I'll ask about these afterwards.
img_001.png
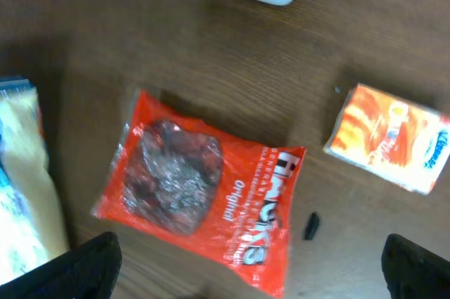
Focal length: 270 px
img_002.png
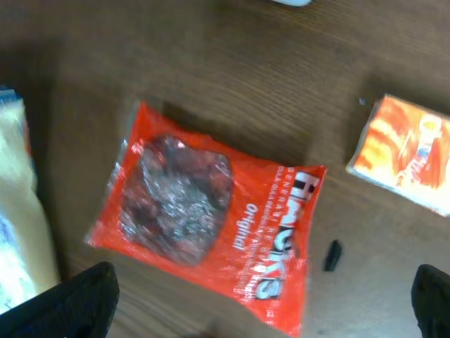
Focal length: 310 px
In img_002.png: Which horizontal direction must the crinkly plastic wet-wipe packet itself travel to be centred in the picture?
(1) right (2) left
(2) left
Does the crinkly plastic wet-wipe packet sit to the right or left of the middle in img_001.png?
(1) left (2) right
(2) right
